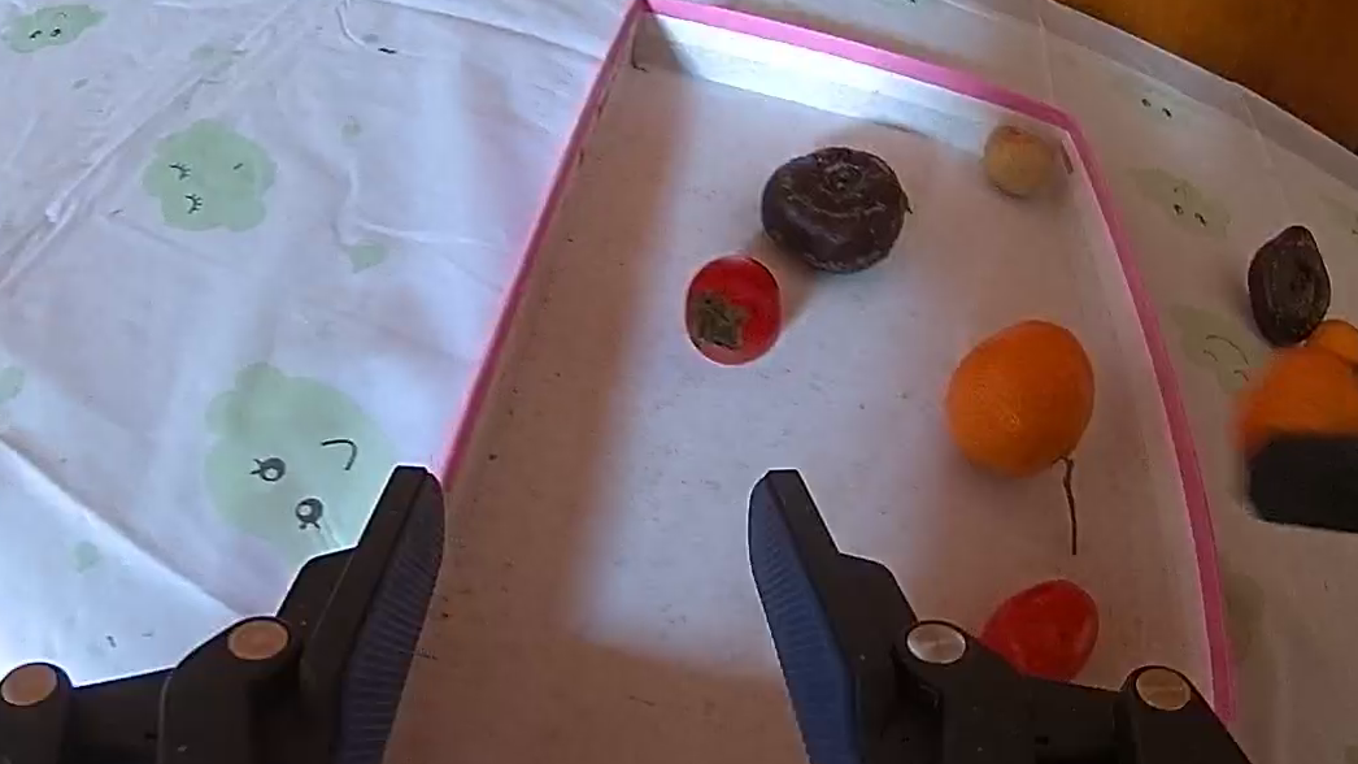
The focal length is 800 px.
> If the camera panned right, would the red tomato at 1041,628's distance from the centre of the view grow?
No
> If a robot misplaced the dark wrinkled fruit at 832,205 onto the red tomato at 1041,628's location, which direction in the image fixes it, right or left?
Left
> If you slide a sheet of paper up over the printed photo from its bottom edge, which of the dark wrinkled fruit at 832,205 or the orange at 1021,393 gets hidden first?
The orange
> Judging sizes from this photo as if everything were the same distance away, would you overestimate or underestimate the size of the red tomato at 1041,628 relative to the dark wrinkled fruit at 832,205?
Overestimate
